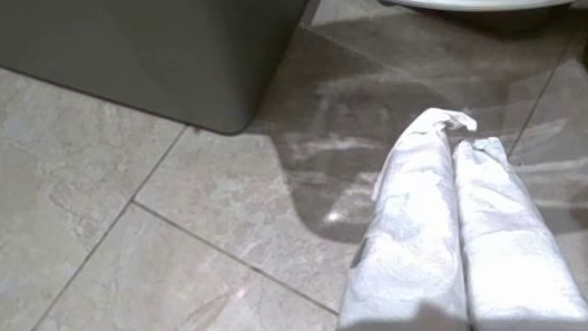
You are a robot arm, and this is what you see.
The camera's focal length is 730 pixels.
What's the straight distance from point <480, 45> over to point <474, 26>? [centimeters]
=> about 2.8 cm
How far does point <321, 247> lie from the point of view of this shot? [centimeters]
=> about 77.5 cm
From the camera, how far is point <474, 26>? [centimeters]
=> about 88.3 cm
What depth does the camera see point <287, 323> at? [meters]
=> about 0.739 m
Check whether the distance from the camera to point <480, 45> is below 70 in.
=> yep
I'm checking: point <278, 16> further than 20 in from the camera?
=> yep
